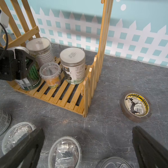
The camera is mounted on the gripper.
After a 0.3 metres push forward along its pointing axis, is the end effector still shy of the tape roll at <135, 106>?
no

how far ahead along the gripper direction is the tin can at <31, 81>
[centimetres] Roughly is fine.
~22 centimetres

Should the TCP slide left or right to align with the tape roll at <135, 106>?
right

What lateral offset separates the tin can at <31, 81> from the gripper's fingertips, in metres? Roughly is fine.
0.19 metres left

